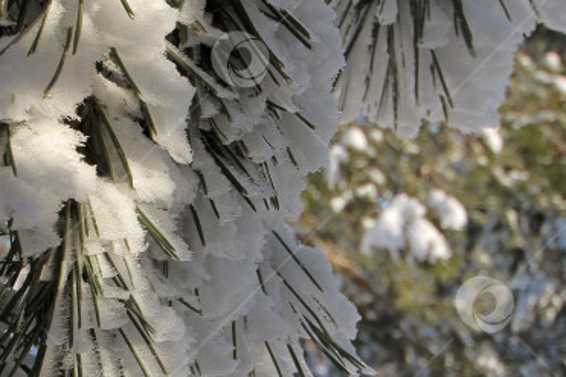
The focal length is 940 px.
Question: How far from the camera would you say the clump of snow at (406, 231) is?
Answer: 4.79 m

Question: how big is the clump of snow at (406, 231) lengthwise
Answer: 0.41 m

